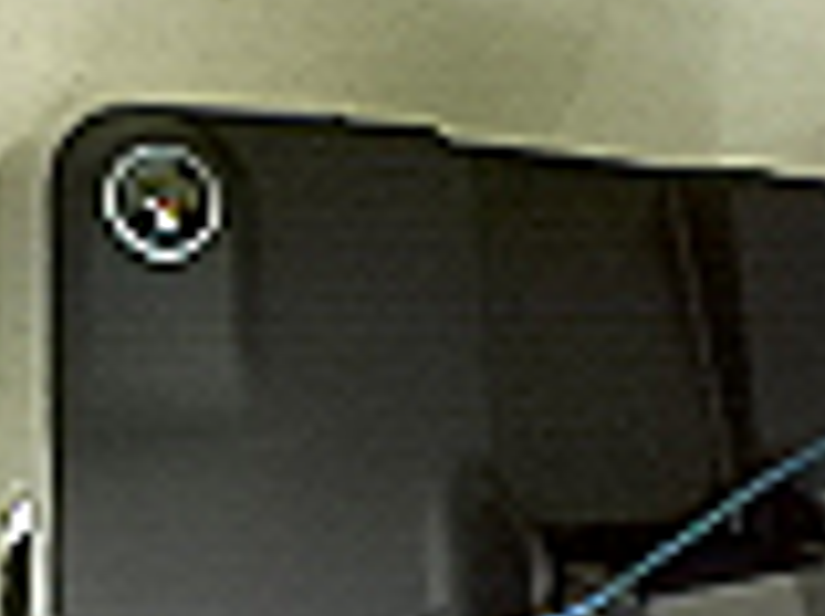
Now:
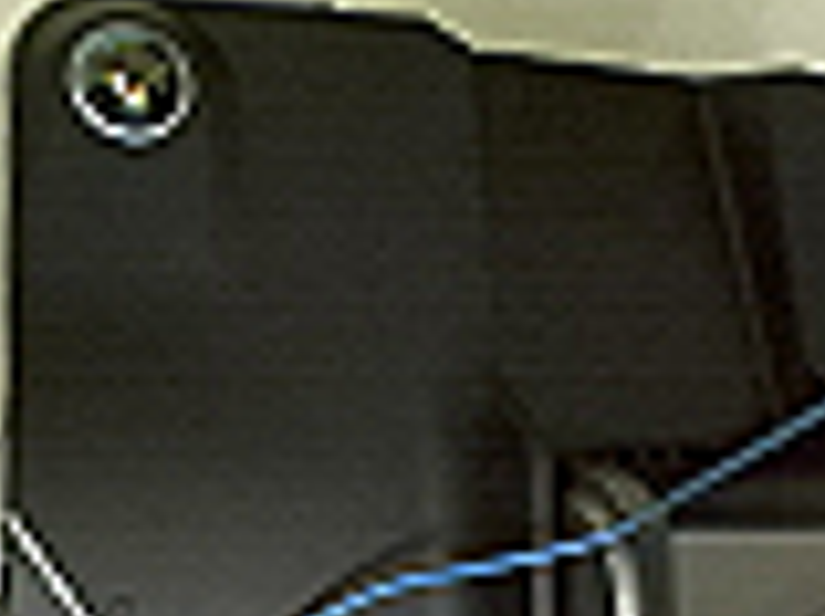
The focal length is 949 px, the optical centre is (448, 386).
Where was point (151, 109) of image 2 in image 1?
[182, 225]
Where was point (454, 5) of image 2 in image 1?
[426, 63]
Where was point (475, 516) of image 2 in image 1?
[477, 598]
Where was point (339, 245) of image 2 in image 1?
[353, 351]
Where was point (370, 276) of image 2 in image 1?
[382, 380]
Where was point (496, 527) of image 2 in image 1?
out of view
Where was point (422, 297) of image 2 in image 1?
[429, 400]
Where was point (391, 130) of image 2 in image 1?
[400, 239]
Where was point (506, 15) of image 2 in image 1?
[475, 73]
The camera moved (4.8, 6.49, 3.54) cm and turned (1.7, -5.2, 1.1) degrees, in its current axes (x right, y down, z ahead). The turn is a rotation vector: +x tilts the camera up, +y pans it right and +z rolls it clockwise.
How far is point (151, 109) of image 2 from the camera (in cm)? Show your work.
In image 1: (182, 225)
Lens distortion: small
Corrected for the turn = (182, 225) rotated by (-1.7, 5.2, -1.1) degrees = (271, 261)
Disparity in y = 261 - 109 = 152 px
Pixels from centre = 261 - 386 = -125 px
Depth = (focal length × move down - pixels from centre × move ahead) / disparity = (949 × 6.49 - (-125) × 3.54) / 152 = (6159.01 - (-442.5)) / 152 = 6601.51 / 152 = 43.4 cm
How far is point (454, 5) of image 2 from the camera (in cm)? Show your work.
In image 1: (426, 63)
Lens distortion: small
Corrected for the turn = (426, 63) rotated by (-1.7, 5.2, -1.1) degrees = (506, 93)
Disparity in y = 93 - 5 = 88 px
Pixels from centre = 93 - 386 = -293 px
Depth = (focal length × move down - pixels from centre × move ahead) / disparity = (949 × 6.49 - (-293) × 3.54) / 88 = (6159.01 - (-1037.22)) / 88 = 7196.23 / 88 = 81.8 cm
